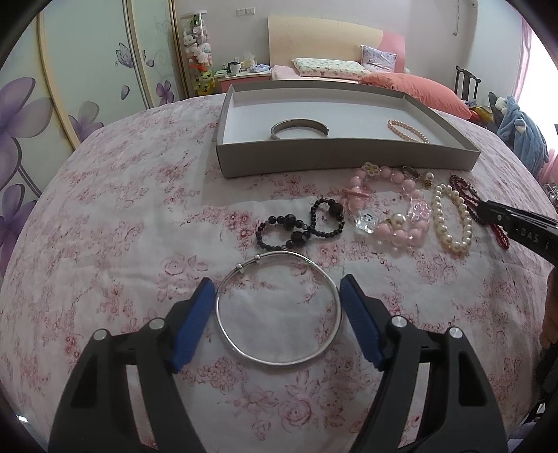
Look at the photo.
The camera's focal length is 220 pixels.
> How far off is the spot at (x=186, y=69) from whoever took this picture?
~59.1 in
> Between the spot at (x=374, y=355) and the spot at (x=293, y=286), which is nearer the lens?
the spot at (x=374, y=355)
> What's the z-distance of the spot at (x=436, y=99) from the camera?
~33.5 in
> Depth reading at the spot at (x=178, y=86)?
~61.1 in
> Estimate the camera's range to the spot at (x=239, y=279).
~4.9 in
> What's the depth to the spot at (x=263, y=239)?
~5.6 in
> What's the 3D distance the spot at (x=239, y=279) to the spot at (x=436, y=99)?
~57.7 in
